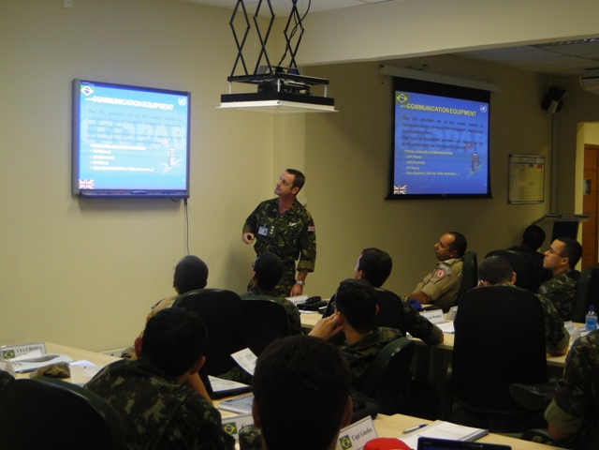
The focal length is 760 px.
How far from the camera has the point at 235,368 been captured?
3.39 metres

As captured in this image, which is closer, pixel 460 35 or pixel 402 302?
pixel 402 302

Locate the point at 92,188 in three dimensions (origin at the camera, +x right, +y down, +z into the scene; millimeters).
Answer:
(-1496, -260, 5465)

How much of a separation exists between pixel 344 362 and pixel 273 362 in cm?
15

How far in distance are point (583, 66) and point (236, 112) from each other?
5313 mm

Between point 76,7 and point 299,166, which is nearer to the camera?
point 76,7

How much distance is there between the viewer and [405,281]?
8188 mm

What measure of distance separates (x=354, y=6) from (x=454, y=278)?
2.48 meters

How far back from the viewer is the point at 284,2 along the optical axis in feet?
20.0

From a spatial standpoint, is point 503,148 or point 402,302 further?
point 503,148

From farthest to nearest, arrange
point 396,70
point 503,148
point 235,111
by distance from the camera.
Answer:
point 503,148 > point 396,70 > point 235,111

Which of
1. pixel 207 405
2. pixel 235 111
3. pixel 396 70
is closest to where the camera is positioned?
pixel 207 405

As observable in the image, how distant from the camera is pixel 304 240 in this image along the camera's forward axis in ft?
20.0

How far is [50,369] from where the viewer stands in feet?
10.4

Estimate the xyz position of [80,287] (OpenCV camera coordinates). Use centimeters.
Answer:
(-159, 45, 549)

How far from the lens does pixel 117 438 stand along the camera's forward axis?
5.39 ft

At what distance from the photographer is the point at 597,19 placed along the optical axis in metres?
5.08

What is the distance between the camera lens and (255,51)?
21.9 feet

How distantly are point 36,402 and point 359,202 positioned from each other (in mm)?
5991

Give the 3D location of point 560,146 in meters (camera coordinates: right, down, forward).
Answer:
(3.65, -1.09, 10.61)

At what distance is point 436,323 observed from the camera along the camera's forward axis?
4574 millimetres

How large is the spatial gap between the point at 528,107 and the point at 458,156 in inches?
79.7

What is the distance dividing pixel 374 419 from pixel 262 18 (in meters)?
4.82
